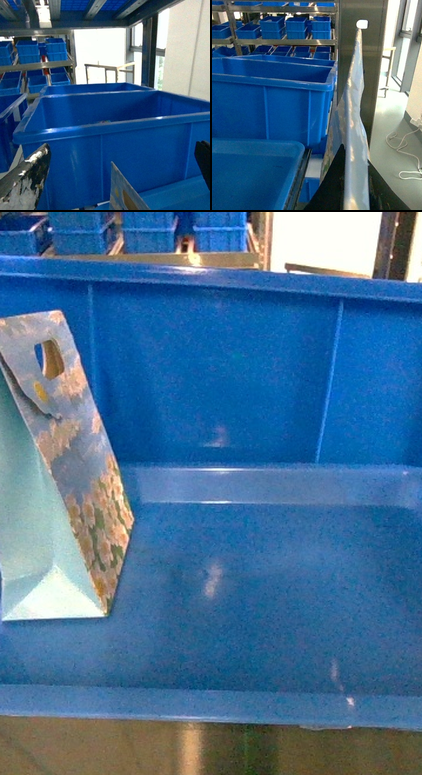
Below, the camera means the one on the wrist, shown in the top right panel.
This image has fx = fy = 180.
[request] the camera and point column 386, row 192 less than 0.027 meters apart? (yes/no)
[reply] no
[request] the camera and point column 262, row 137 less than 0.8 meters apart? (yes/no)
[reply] yes
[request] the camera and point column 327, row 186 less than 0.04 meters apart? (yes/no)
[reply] no
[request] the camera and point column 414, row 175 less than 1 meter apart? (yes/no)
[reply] no
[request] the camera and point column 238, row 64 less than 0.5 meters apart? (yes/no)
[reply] no
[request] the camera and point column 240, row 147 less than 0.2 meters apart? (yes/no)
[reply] no
